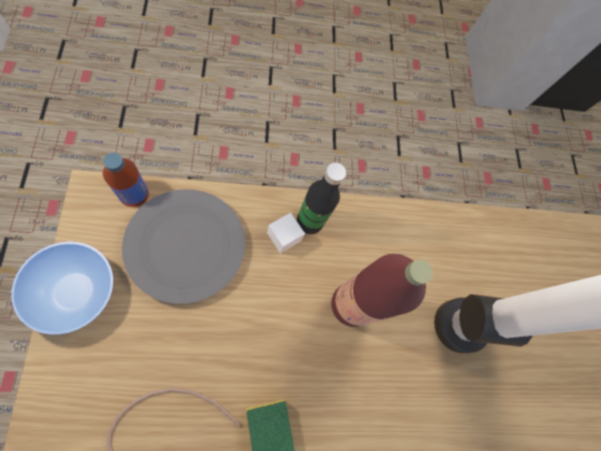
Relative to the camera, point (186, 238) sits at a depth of 30.0 inches.
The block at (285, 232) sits 29.5 inches from the camera.
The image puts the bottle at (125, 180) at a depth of 26.7 inches.
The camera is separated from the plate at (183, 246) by 29.8 inches.
